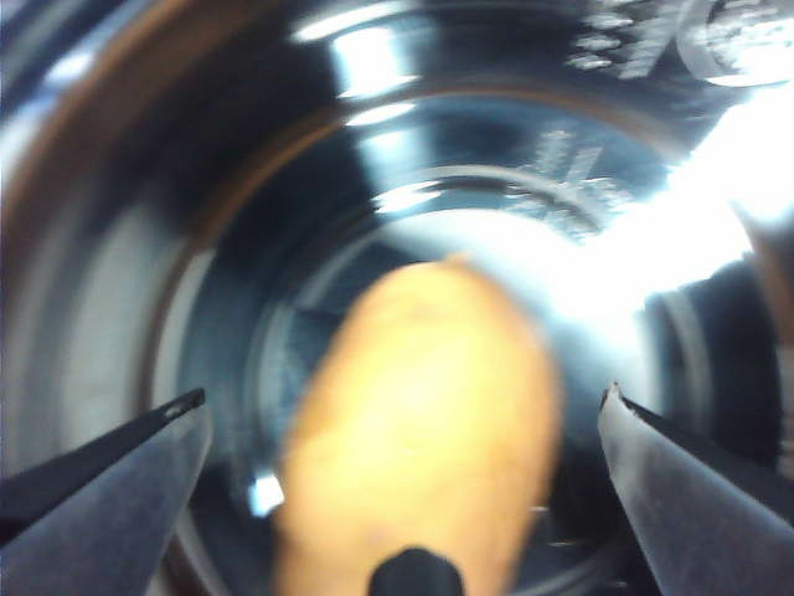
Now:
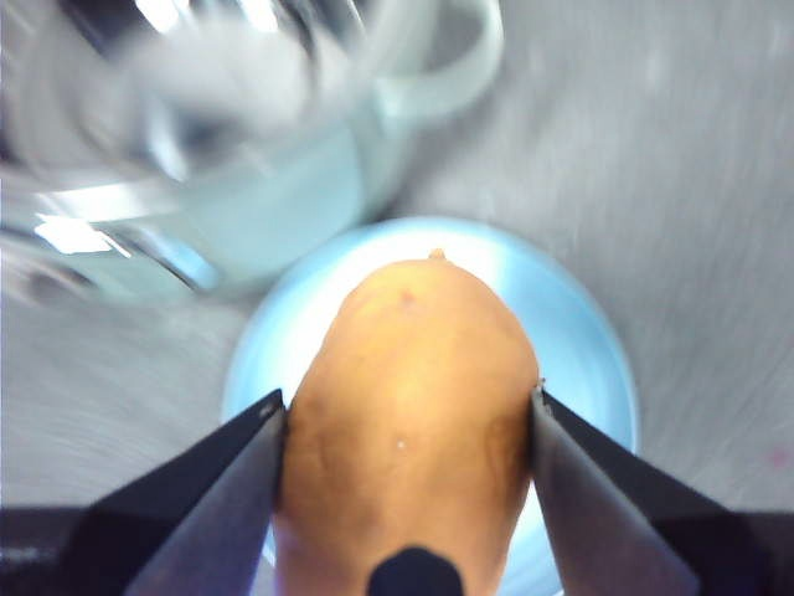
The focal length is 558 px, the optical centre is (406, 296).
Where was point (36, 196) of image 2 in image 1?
out of view
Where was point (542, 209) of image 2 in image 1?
out of view
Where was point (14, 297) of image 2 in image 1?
out of view
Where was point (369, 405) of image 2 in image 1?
moved
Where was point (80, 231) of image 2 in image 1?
out of view
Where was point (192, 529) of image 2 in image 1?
on the gripper
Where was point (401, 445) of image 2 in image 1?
moved
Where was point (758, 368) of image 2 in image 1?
out of view
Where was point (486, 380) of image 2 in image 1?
moved
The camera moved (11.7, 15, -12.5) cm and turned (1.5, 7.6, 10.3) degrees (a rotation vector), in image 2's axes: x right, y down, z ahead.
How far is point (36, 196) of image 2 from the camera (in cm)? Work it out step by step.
Same point in image 1: out of view, so can't triangulate
Depth by eye ~ 18.4 cm
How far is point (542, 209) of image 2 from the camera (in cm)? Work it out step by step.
Same point in image 1: out of view, so can't triangulate
Depth by eye ~ 32.8 cm
